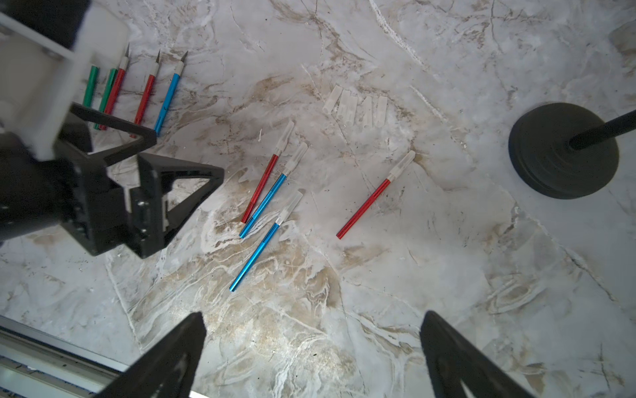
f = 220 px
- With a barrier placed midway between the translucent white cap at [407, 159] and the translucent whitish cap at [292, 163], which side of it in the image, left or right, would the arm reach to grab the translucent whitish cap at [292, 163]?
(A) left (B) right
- A
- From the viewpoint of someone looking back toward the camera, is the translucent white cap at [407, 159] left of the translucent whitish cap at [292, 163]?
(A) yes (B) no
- A
